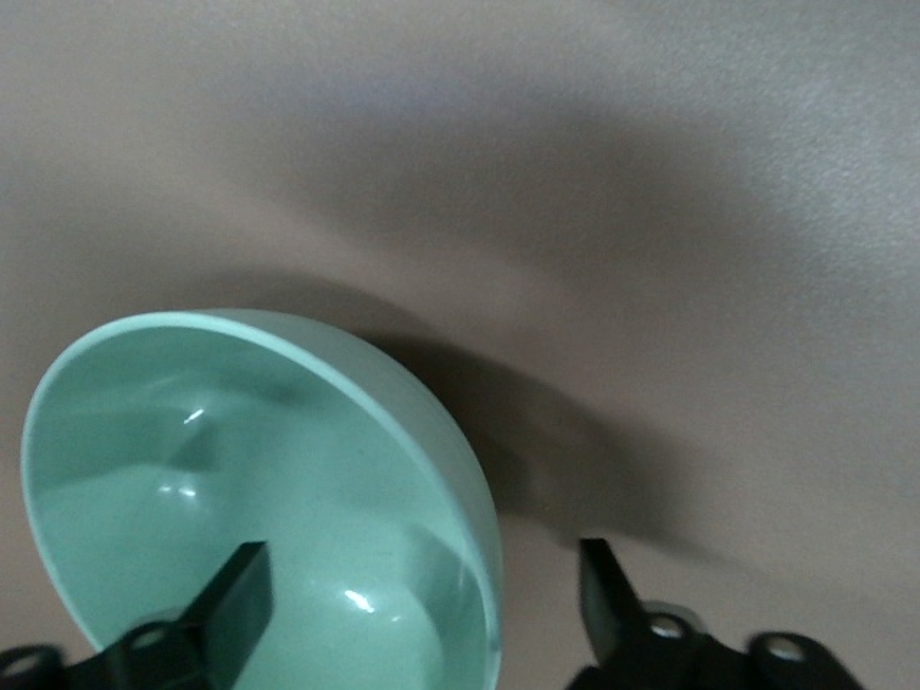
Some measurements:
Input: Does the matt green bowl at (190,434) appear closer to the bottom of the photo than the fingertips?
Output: no
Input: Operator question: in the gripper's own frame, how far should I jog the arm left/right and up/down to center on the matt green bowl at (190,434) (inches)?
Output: 3.1 inches to the left, 1.1 inches up
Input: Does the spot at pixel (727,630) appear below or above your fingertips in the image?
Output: below
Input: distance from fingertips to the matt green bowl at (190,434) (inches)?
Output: 3.5 inches
